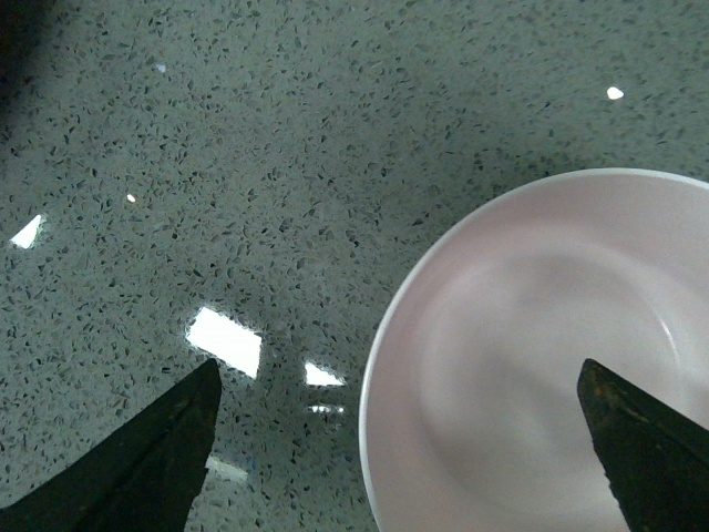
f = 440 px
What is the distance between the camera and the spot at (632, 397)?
84 millimetres.
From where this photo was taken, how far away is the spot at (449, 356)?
139 millimetres.
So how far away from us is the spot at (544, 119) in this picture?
144 millimetres.
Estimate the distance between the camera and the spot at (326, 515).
139 millimetres.
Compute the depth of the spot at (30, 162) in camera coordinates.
152 millimetres.
